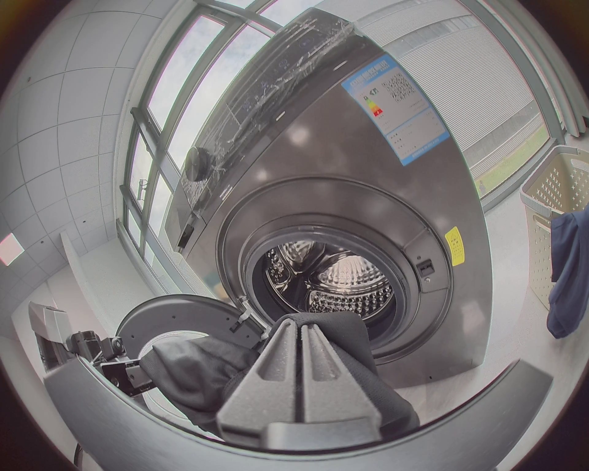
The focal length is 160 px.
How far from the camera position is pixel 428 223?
0.152 meters

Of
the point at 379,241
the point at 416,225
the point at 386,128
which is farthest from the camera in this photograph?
the point at 379,241

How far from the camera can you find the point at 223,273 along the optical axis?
0.350 m

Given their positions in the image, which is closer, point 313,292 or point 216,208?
point 216,208

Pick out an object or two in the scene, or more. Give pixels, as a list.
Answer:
- navy garment (567, 269)

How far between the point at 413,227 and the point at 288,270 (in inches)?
21.48

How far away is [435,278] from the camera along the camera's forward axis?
176mm

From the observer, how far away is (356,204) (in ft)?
0.601

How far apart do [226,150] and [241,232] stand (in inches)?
5.42

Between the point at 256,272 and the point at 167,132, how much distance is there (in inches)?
70.92

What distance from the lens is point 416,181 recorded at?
0.460 feet

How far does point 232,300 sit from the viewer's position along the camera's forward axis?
389 millimetres

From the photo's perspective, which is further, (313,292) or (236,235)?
(313,292)

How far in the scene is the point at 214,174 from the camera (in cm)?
22.2

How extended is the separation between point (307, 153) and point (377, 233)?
13.0 centimetres

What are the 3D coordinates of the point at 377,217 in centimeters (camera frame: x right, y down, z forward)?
(10.0, -2.2, 18.0)

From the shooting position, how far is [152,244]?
2.074 meters

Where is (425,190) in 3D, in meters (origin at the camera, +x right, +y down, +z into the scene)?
(0.141, -0.049, 0.139)
